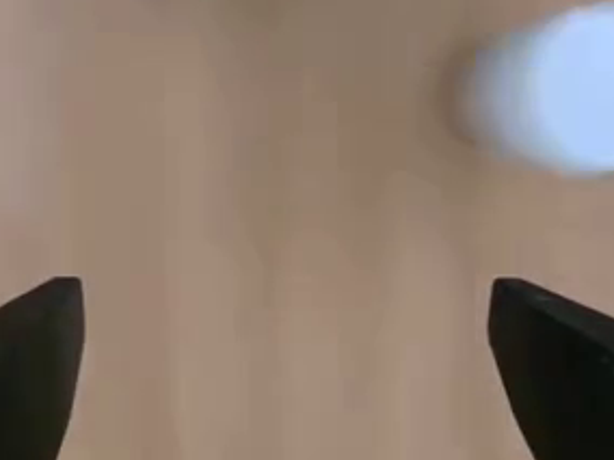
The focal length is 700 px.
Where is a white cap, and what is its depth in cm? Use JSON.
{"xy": [582, 89], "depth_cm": 13.4}
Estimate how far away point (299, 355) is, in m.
0.216
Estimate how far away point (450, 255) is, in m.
0.207
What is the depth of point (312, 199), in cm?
21.1
